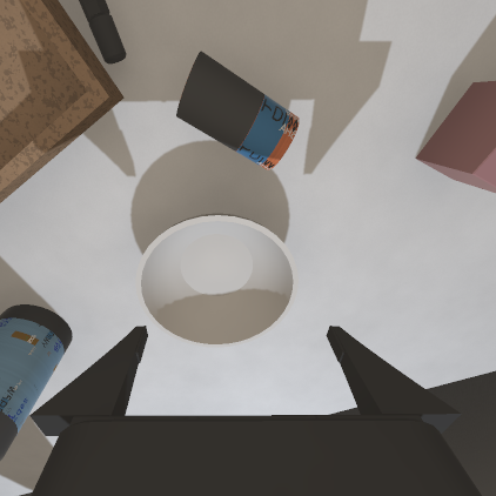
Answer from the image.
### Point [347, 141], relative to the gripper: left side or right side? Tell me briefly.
From what I can see, right.

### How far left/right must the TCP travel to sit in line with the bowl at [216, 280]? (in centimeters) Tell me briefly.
Close to 1.0 centimetres left.

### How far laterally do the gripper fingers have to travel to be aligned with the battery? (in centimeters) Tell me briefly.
From here, 0.1 centimetres left.

